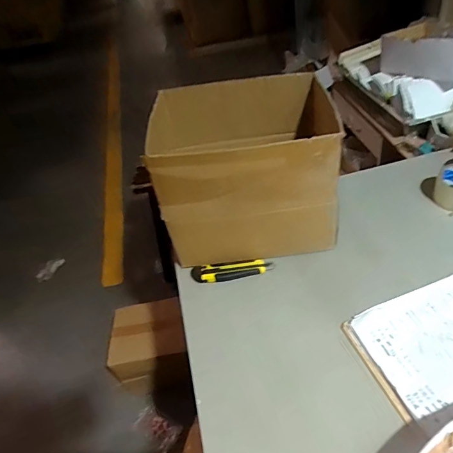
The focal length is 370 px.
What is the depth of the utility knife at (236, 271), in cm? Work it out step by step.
Opposite edges: (190, 274), (272, 265)
Real span across the view ≈ 15.7 cm
Span in the image = √((272 − 190)² + (274 − 265)²) = 82 px
Depth = focal length × real span ÷ span in the image = 370 × 15.7 ÷ 82 = 70.8 cm
